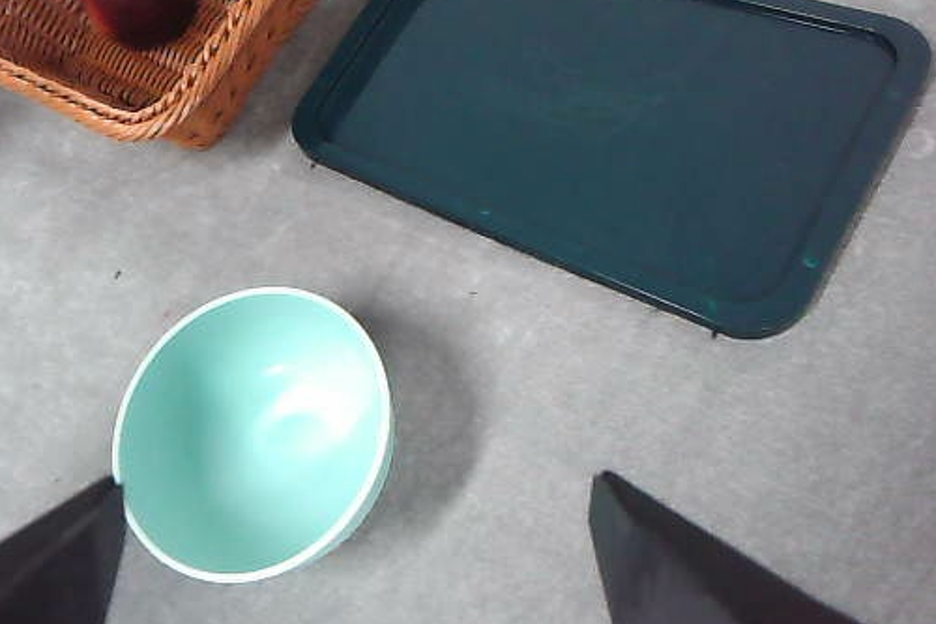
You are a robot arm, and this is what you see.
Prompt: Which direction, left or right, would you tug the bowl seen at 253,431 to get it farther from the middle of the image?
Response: Left.

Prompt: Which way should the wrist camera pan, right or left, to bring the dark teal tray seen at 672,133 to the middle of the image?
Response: Right.

